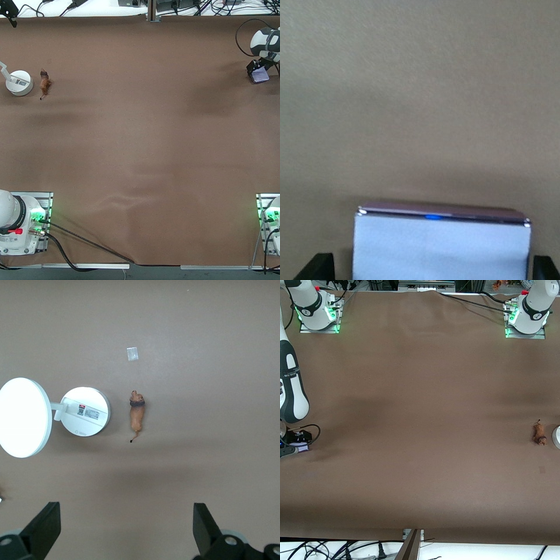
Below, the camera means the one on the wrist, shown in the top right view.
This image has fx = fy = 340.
1. Where along the depth axis is the phone at (436, 278), counting from the camera?
14.3 cm
